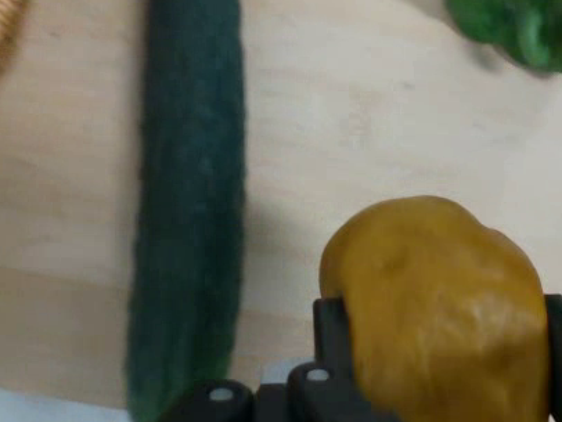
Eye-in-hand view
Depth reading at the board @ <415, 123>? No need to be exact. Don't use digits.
three hundred thirty-seven millimetres
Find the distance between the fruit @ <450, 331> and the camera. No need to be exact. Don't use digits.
one hundred sixty-six millimetres
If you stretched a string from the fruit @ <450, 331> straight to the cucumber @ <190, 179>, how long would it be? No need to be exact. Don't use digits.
one hundred forty-nine millimetres
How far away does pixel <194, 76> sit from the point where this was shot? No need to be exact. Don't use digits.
three hundred two millimetres
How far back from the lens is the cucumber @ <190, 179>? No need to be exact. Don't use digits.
two hundred ninety-five millimetres
